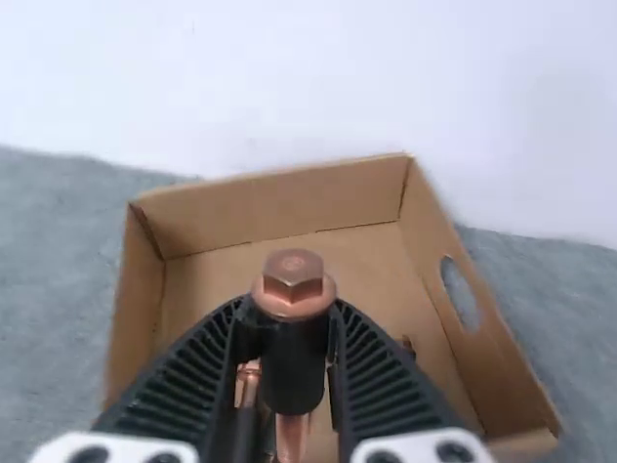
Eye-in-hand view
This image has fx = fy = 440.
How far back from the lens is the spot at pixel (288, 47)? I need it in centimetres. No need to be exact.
29cm
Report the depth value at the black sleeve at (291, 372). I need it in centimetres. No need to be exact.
12cm
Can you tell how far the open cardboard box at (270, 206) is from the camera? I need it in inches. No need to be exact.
12in
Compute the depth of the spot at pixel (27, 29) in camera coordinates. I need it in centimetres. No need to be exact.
33cm
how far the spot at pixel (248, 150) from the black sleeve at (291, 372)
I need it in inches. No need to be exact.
11in
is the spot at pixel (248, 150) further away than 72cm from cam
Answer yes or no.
No
